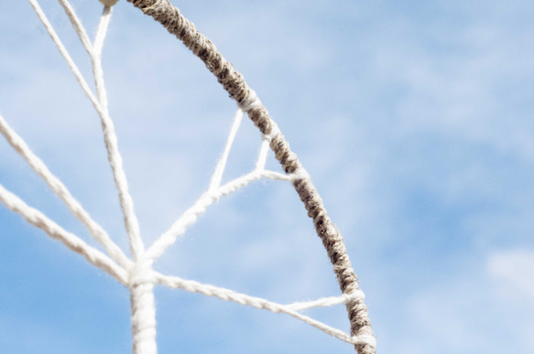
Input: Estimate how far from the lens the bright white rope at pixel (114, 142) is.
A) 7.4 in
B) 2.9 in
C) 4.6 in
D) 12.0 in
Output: D)
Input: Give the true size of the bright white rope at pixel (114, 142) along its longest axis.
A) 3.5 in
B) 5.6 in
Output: A)
